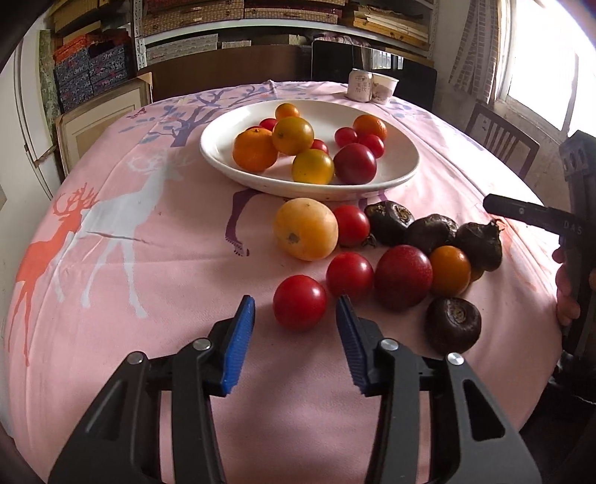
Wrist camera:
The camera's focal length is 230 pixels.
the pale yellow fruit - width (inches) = 1.7
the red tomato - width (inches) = 1.1
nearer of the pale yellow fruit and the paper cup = pale yellow fruit
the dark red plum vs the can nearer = dark red plum
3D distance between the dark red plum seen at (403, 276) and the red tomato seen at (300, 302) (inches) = 2.4
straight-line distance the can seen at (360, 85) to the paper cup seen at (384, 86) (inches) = 2.7
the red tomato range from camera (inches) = 4.5
